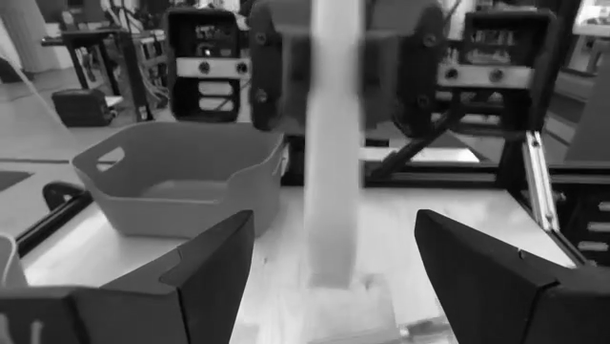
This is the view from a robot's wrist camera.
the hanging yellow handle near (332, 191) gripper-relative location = left: 0.2 centimetres, then up: 1.6 centimetres, then back: 0.3 centimetres
